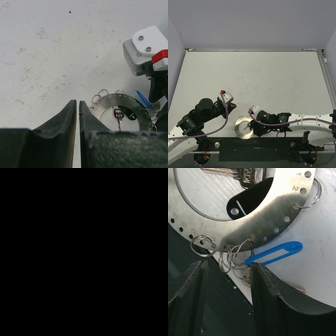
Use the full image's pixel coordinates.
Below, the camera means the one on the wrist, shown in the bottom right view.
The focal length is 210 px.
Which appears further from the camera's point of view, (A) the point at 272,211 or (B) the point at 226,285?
(B) the point at 226,285

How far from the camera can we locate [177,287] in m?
0.091

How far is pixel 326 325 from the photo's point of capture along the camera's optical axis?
1.74 inches

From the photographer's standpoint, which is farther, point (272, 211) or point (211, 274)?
point (211, 274)

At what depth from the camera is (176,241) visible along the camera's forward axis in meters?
0.192

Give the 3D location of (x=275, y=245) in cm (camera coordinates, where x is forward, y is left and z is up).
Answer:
(17.4, -1.9, 0.5)

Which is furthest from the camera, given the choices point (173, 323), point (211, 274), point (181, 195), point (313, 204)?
point (211, 274)

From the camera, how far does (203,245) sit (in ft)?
0.603

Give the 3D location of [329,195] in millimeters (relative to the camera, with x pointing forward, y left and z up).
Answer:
(154, -56, 41)

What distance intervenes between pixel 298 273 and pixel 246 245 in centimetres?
4.8

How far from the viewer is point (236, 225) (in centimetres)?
17.2

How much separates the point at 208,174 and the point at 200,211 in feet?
0.106

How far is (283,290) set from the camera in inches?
3.60

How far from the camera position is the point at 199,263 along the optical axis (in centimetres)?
13.4

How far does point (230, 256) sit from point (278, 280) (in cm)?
8.4

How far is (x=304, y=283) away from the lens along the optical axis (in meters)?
0.179

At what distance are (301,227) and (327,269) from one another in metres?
0.040
